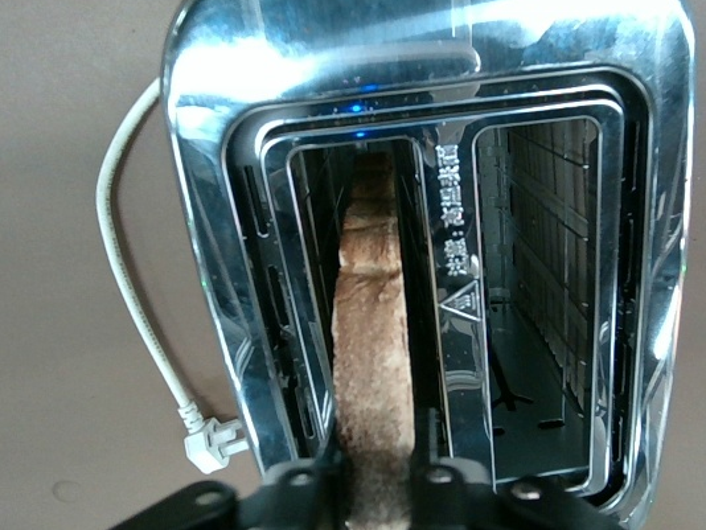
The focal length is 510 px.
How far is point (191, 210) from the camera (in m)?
0.146
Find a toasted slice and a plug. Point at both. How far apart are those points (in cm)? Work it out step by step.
Toasted slice: pixel (374, 357), depth: about 13.2 cm
Plug: pixel (206, 444), depth: about 36.7 cm
Offset in the image plane: about 18.2 cm
Depth offset = 36.7 - 13.2 = 23.5 cm
Total distance = sqrt(offset in the image plane^2 + depth offset^2) = sqrt(18.2^2 + 23.5^2) = 29.7 cm
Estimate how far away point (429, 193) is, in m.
0.147
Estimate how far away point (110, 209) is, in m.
0.321
